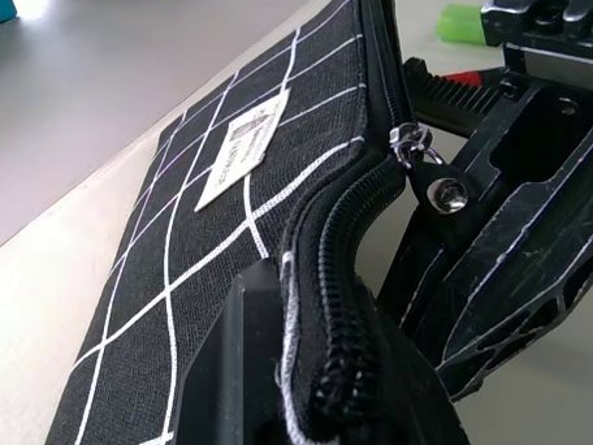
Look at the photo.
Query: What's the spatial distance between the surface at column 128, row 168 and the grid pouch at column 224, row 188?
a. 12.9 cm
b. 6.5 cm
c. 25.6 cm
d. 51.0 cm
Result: a. 12.9 cm
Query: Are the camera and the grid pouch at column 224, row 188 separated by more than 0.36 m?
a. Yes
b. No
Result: b. No
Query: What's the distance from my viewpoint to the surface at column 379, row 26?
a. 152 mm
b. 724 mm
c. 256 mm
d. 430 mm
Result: a. 152 mm
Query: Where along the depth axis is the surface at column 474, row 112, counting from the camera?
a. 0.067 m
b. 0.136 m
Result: b. 0.136 m
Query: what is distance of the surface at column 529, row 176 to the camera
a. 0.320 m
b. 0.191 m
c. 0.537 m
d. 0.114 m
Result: d. 0.114 m
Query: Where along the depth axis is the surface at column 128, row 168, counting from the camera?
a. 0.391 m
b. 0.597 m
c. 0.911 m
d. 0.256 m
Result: d. 0.256 m
